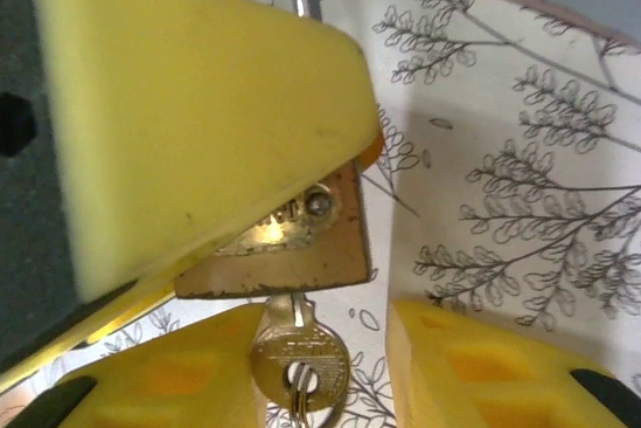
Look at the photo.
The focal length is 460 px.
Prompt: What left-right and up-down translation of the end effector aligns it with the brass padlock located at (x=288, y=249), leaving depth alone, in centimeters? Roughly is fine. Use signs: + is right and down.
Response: -1, -3

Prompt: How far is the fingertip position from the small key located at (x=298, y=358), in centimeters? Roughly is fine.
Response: 2

